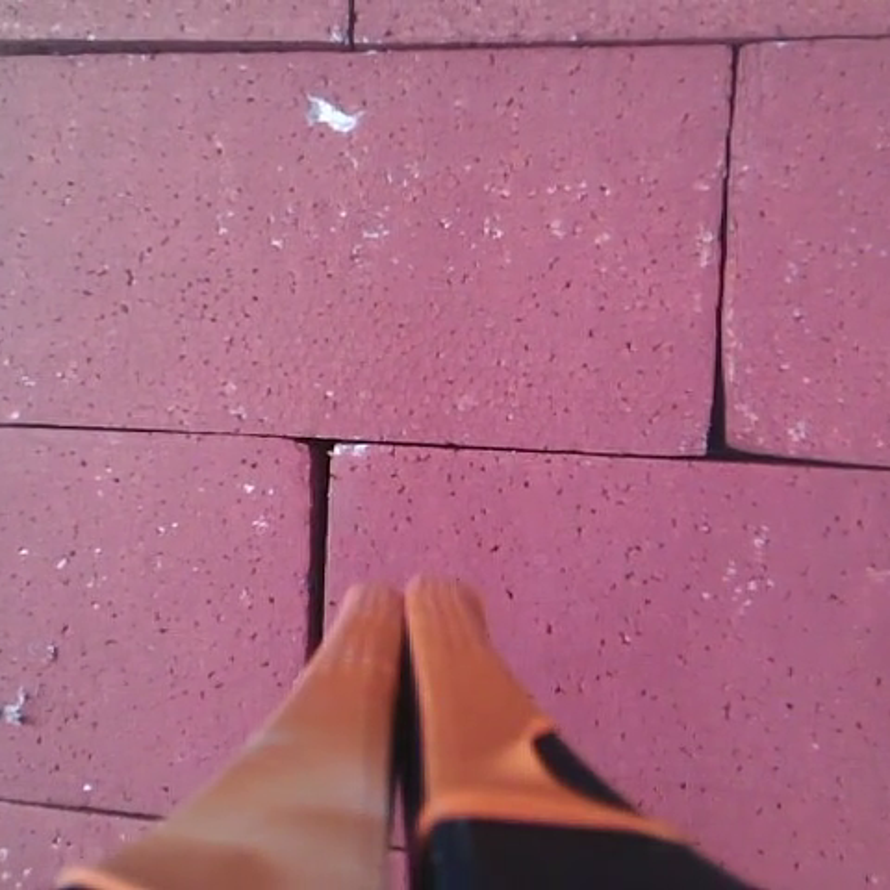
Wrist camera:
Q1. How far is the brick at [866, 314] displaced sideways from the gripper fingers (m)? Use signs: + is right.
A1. 0.128

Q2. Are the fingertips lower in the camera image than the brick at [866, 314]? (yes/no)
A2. Yes.

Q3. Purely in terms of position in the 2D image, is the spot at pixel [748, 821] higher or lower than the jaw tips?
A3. Lower.

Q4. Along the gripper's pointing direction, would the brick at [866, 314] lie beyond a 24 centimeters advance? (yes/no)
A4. No.

